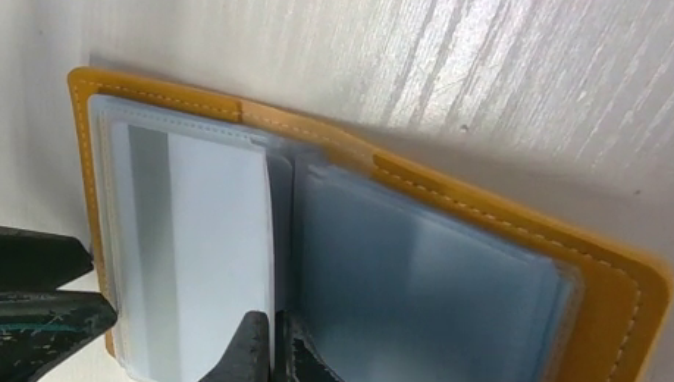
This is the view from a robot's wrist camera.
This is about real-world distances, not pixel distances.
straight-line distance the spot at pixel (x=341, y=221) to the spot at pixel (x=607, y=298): 55 mm
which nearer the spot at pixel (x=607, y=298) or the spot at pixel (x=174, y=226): The spot at pixel (x=607, y=298)
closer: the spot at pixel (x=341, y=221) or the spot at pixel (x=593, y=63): The spot at pixel (x=593, y=63)
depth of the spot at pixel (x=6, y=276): 198 mm
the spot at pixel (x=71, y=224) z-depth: 215 mm
